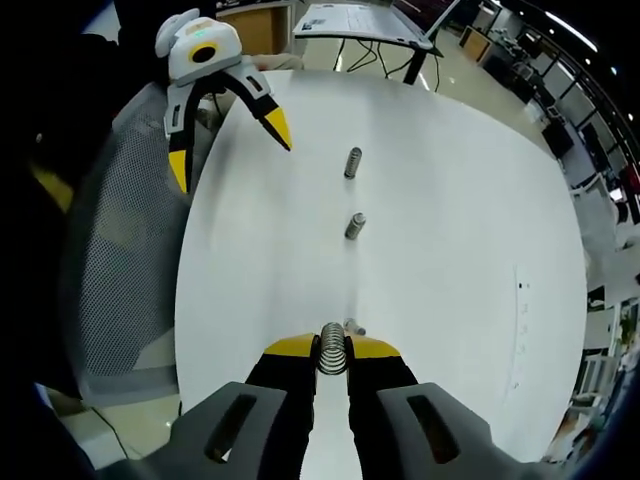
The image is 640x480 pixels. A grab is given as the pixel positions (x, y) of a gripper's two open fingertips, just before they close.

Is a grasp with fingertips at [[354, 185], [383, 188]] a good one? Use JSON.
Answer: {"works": false, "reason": "misses"}

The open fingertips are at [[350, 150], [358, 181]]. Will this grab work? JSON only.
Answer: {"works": true}

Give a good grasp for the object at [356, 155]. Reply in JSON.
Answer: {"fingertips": [[338, 164], [366, 166]]}

